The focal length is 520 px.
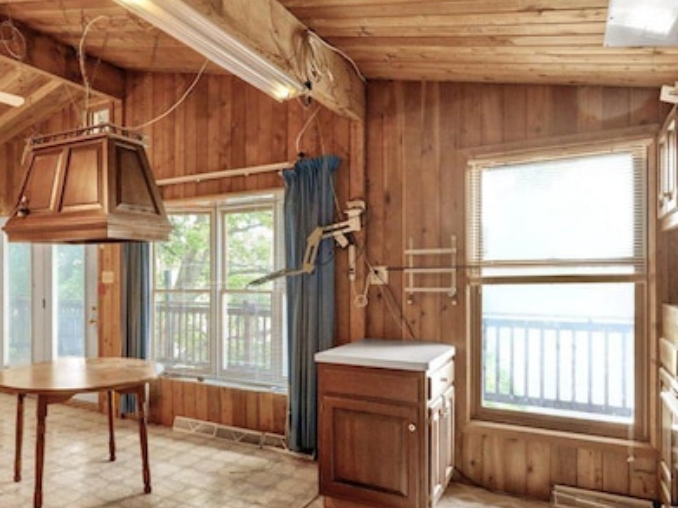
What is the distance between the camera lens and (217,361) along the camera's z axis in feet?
14.3

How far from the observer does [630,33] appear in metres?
2.41

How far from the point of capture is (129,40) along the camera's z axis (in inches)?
155

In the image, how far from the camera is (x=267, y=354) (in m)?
4.21

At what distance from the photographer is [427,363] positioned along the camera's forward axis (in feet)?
8.99

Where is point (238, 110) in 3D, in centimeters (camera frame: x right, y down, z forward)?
(-85, -119, 432)

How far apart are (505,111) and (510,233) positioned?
2.46ft

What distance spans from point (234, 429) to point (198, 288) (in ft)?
4.13

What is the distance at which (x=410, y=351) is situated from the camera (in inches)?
123

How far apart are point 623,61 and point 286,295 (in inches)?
95.2

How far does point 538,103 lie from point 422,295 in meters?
1.35

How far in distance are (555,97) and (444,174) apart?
2.41 ft

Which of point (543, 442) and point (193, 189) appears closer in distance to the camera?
point (543, 442)

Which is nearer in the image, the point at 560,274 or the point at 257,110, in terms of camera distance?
the point at 560,274

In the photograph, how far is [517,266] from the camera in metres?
3.44

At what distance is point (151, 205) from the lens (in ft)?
9.97

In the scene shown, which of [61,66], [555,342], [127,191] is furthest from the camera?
[61,66]

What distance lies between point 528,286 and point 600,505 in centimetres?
130

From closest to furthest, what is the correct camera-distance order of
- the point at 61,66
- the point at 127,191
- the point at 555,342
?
the point at 127,191
the point at 555,342
the point at 61,66

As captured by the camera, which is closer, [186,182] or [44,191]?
[44,191]

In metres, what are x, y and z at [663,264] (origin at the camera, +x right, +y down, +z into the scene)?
(1.72, 0.07, 3.15)

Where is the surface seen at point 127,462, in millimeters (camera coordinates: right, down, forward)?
(-1560, 1539, 3540)

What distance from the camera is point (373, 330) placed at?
378 centimetres
